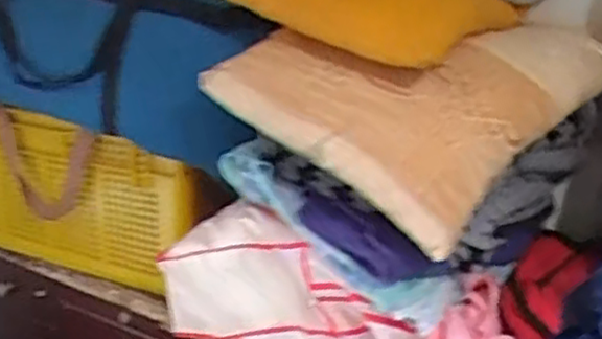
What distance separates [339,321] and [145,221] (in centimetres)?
43.9

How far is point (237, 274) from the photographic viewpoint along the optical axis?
1115 millimetres

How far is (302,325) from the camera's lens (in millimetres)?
1072

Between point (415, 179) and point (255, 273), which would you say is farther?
point (255, 273)

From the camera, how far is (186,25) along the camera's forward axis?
3.734ft

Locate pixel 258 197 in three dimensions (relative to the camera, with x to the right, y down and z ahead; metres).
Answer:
(-0.062, 0.041, 1.106)

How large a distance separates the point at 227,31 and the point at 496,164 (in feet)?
1.513

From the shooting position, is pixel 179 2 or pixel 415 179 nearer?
pixel 415 179

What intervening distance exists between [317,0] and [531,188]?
42.2cm

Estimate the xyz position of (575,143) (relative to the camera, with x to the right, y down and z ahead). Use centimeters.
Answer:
(41.9, -4.0, 119.8)

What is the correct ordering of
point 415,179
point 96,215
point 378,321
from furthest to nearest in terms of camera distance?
point 96,215 → point 378,321 → point 415,179

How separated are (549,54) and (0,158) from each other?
994 mm

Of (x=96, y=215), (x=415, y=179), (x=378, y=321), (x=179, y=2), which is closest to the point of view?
(x=415, y=179)

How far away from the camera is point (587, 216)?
50.64 inches

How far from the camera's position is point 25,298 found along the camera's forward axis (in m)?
1.489

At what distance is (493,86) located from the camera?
960mm

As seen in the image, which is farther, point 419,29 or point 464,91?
point 419,29

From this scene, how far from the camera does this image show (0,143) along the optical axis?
4.578ft

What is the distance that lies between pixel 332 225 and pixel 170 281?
1.000ft

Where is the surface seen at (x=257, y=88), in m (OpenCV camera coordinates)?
(-0.055, -0.103, 0.953)

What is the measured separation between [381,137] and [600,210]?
0.523m

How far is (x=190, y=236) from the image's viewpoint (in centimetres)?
116.1

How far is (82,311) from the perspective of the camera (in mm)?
1401
